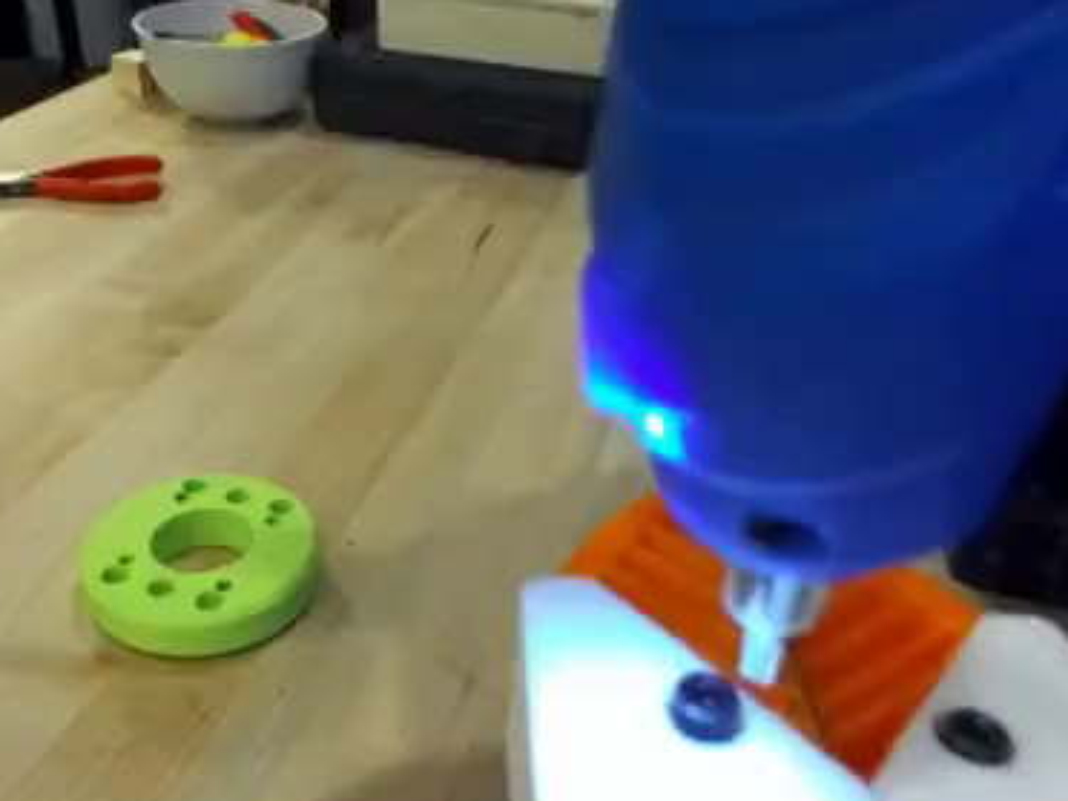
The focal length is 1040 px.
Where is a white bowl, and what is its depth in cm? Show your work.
Location: (233, 84)
Endpoints: (147, 60), (308, 60)
Size in pixels = 308 - 147 = 161 px
True size ≈ 12.2 cm
Depth = focal length × true size / size in pixels = 1040 × 12.2 / 161 = 78.8 cm
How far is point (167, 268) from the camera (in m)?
0.631
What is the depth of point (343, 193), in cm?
74.2
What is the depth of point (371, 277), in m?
0.636
